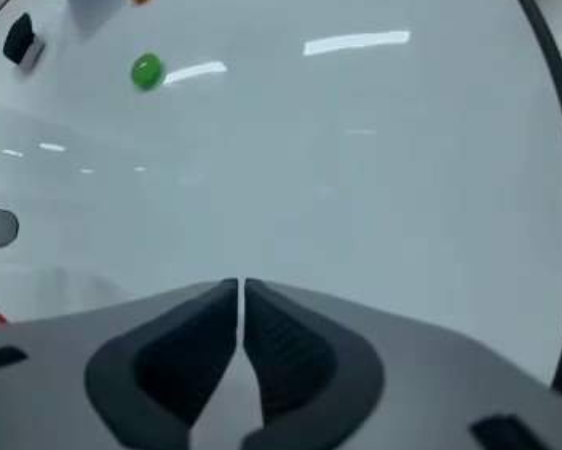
> From this vantage point, how far off is the spot at (368,219) in cm? Digits only.
14.6
> From this vantage point, how far off is the spot at (316,193) in cm? Digits only.
14.9
> From this vantage point, how far off is the spot at (79,69) in cm? Digits only.
17.5
> From this vantage point, how far off is the spot at (61,289) in cm? Digits only.
19.4
> From this vantage point, how far off is the spot at (144,270) in cm? Digits only.
17.3
> From this vantage point, how far off is the spot at (347,171) in cm? Digits only.
14.5
> The spot at (131,222) is less than 30 cm from camera, true? Answer yes or no.
Yes
> What is the direct line distance between the spot at (368,219) and the spot at (144,270) in cm? Digits only.
16.4
